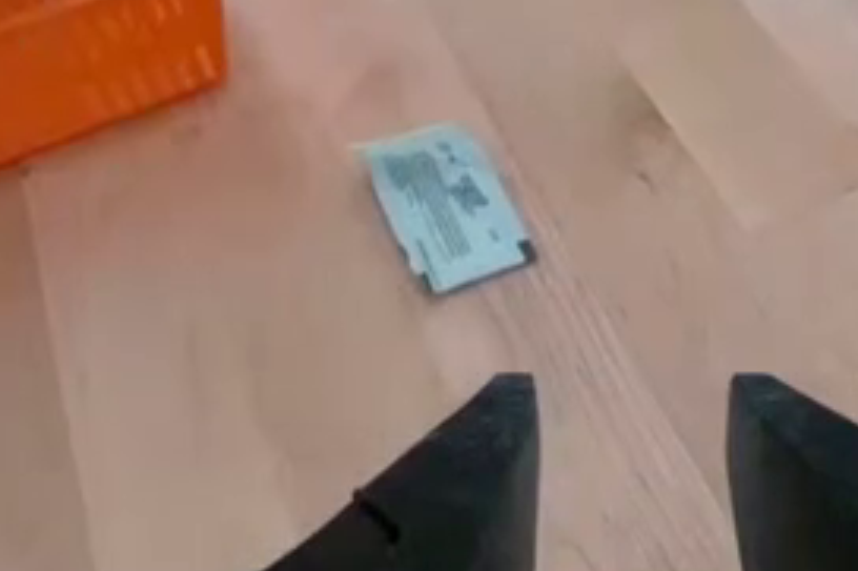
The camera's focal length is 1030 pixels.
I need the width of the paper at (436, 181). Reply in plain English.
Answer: The paper at (436, 181) is roughly 1.3 in across.
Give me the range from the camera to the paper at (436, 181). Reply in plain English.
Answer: The photo places the paper at (436, 181) at a depth of 11.9 in.
